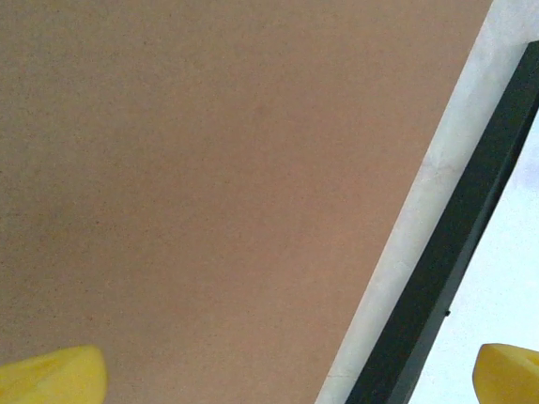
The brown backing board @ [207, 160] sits 92 millimetres from the gripper's fingertips.
